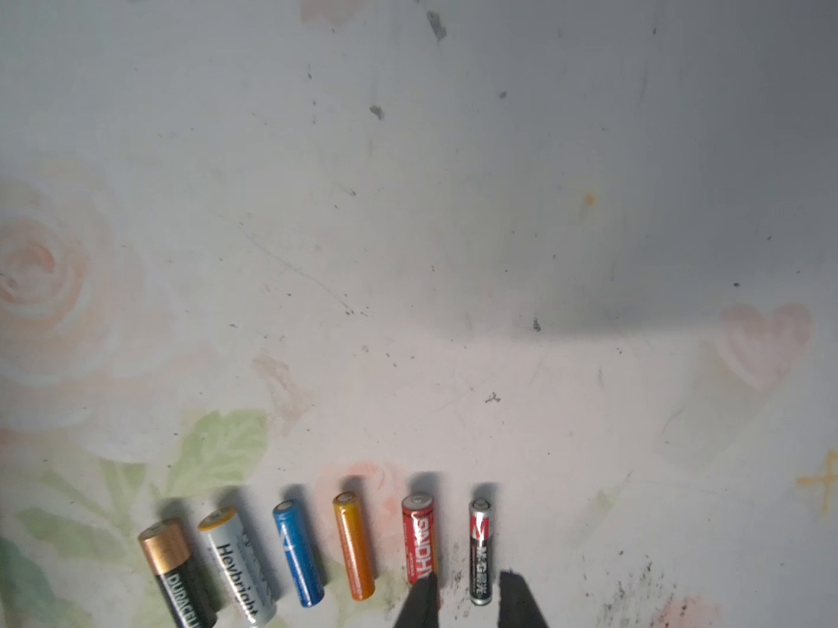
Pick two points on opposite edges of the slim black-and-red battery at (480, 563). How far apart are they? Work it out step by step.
Real size ≈ 4.5 cm
Edges: (480, 498), (480, 605)
Size in pixels = 605 - 498 = 107 px
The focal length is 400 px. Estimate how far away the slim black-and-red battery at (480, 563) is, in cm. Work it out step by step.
Distance = focal length · real size / size in pixels = 400 · 4.5 / 107 = 16.8 cm
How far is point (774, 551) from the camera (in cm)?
17.5
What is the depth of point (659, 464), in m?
0.168
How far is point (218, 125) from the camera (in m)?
0.142
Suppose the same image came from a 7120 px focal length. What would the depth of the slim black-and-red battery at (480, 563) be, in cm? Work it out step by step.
Distance = focal length · real size / size in pixels = 7120 · 4.5 / 107 = 299.4 cm
